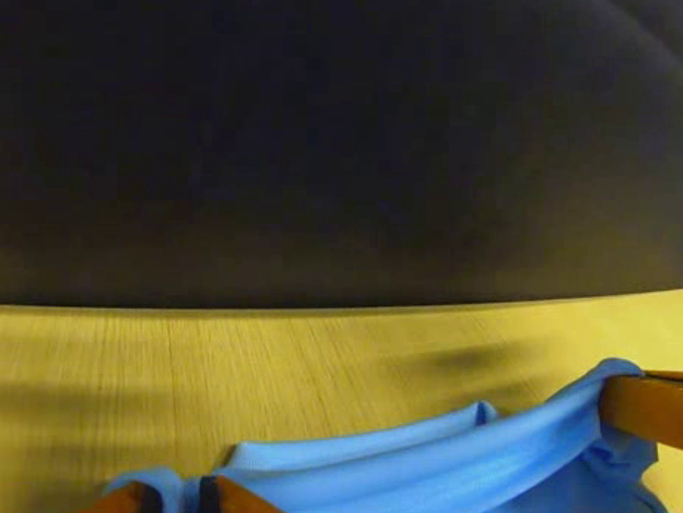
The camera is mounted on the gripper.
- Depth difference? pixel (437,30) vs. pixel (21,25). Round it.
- 5 cm
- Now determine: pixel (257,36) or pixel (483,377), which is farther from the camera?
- Pixel (483,377)
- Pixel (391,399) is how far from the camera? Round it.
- 24 cm
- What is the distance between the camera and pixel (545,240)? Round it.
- 27 cm
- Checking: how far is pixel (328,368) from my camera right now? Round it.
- 25 cm
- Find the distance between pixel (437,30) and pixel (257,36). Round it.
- 6 cm
